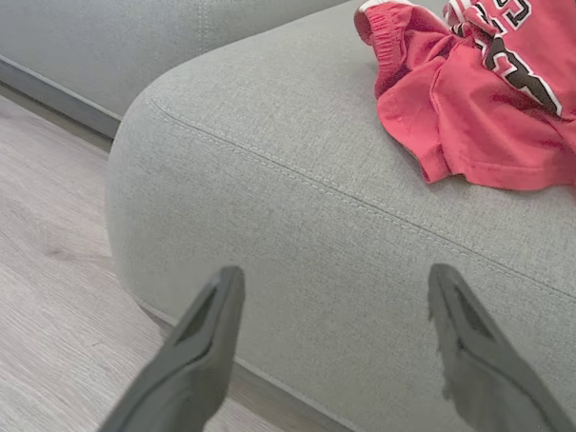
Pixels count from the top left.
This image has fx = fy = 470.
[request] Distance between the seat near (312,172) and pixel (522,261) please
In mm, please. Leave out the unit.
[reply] 166
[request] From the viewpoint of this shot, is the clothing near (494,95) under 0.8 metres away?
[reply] Yes.
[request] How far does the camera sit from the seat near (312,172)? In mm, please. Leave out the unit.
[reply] 360
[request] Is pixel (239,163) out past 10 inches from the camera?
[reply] Yes.
